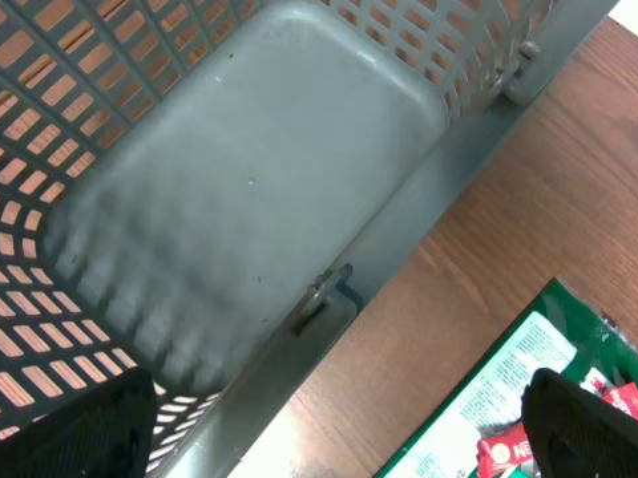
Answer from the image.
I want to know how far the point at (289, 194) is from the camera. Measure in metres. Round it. Looks like 0.42 m.
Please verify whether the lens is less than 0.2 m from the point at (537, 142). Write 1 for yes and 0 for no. 0
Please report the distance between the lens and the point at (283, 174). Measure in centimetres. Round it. Close to 43 cm.
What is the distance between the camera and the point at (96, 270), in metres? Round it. The depth is 0.41 m.
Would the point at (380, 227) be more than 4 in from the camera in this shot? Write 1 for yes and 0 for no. 1
